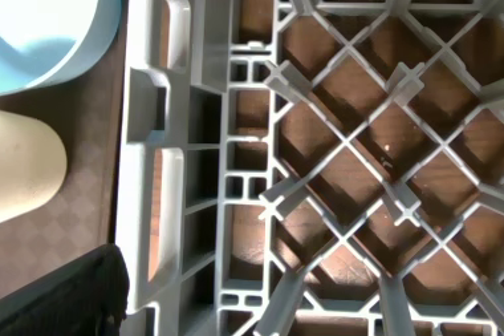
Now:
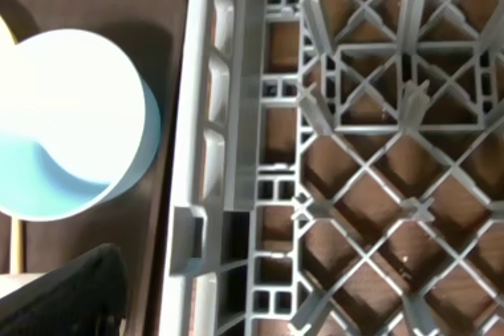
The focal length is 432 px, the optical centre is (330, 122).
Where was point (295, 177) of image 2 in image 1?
[271, 57]
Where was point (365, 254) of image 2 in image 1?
[345, 138]
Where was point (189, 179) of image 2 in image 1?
[147, 37]
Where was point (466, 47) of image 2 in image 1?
out of view
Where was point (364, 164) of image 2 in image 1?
[347, 42]
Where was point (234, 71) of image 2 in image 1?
out of view
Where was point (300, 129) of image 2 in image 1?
[278, 6]
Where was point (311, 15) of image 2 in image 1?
out of view
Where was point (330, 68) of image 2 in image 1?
out of view
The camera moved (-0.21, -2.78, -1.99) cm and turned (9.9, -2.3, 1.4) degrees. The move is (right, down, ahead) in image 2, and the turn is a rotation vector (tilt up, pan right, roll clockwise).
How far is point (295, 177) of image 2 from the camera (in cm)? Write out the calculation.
Match in image 1: (271, 57)
Lens distortion: small
Without the rotation = (271, 57) rotated by (-9.9, 2.3, -1.4) degrees = (289, 133)
Disparity in y = 133 − 177 = -44 px
Pixels from centre = 133 − 122 = 11 px
Depth = (focal length × move down − pixels from centre × move ahead) / disparity = (432 × (-2.78) − 11 × (-1.99)) / (-44) = (-1200.96 − (-21.89)) / (-44) = -1179.07 / (-44) = 26.8 cm
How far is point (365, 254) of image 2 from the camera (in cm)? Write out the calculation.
Match in image 1: (345, 138)
Lens distortion: small
Without the rotation = (345, 138) rotated by (-9.9, 2.3, -1.4) degrees = (364, 214)
Disparity in y = 214 − 254 = -40 px
Pixels from centre = 214 − 122 = 92 px
Depth = (focal length × move down − pixels from centre × move ahead) / disparity = (432 × (-2.78) − 92 × (-1.99)) / (-40) = (-1200.96 − (-183.08)) / (-40) = -1017.88 / (-40) = 25.4 cm
